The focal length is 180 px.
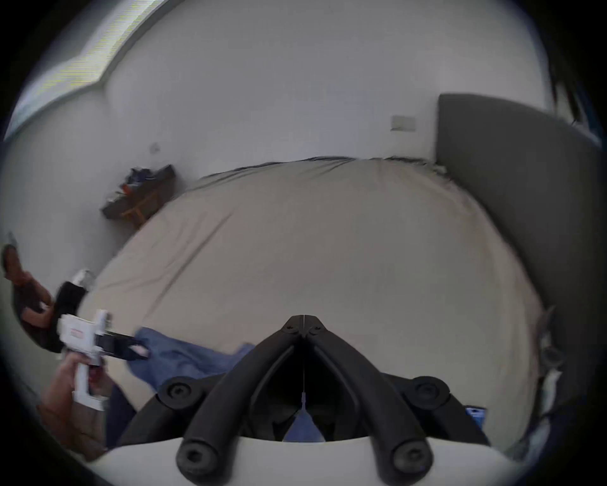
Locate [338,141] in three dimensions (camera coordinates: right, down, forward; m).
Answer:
(0.235, -0.687, 1.080)

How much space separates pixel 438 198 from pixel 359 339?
0.700 m

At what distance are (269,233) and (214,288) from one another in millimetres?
257

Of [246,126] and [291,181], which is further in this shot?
[246,126]

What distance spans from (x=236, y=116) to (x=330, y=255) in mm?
1227

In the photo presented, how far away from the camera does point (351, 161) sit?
42.59 inches

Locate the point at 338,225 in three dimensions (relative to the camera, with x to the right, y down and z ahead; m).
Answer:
(0.118, -0.062, 0.591)

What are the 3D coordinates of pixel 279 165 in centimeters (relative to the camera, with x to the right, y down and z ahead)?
(-17.4, -56.5, 121.5)

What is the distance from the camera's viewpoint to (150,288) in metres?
0.480

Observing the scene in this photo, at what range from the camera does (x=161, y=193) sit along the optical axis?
1344 millimetres

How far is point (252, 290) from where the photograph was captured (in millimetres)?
440

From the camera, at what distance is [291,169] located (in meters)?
1.094

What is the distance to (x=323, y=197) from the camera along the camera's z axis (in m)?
0.747

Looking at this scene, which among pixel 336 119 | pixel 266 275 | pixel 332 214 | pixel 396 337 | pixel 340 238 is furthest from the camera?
pixel 336 119

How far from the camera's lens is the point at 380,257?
460mm

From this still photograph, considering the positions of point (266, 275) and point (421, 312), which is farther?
point (266, 275)

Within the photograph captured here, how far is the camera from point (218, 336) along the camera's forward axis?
1.145 ft

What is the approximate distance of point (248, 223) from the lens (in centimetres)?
67.7

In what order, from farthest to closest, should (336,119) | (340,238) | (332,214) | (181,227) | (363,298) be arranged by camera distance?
(336,119) > (181,227) > (332,214) > (340,238) > (363,298)

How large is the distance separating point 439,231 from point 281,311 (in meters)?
0.549

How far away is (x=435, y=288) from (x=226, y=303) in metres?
0.526

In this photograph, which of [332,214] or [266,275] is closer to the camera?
[266,275]

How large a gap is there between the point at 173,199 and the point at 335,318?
144.6 cm
